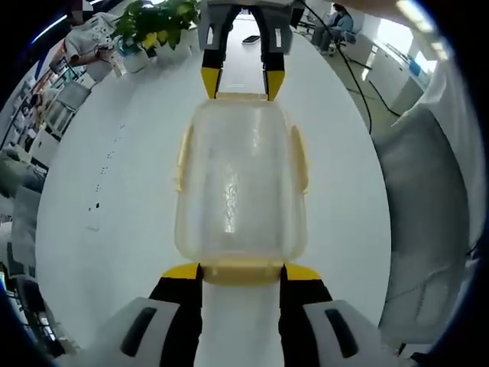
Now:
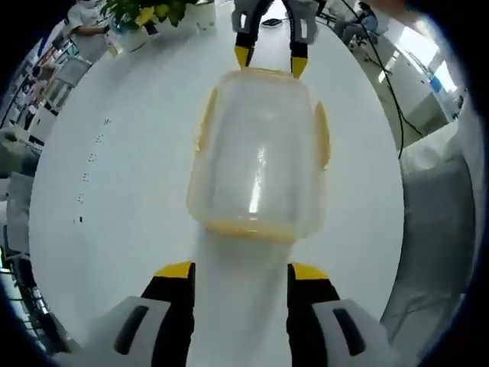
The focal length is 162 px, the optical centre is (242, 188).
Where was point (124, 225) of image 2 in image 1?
[140, 200]
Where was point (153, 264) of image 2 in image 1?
[164, 226]
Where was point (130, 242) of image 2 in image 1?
[145, 213]
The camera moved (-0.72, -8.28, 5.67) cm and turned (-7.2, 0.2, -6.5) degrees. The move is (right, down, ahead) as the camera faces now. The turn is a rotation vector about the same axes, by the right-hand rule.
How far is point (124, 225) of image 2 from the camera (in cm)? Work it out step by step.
Match in image 1: (140, 200)
Lens distortion: too large to triangulate
Depth ≈ 18.2 cm
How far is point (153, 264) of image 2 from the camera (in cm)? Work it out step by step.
Match in image 1: (164, 226)
Lens distortion: too large to triangulate
Depth ≈ 17.1 cm
